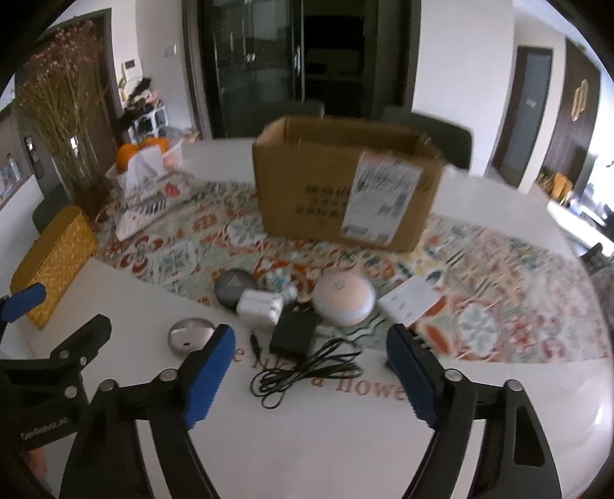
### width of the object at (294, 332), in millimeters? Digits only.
41

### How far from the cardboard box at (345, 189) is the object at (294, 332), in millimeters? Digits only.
180

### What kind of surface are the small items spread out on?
They are on a white table partly covered by a floral-patterned runner.

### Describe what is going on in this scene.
Black robot arms with blue parts reach in over a white table in a room with doors and a glass-fronted cabinet. On the table are a large brown cardboard box, a patterned runner and a scattering of small items, including round objects, white pieces and a black cable. A vase of dried flowers and a woven basket-like object are off to the left.

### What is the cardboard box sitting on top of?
the patterned table runner

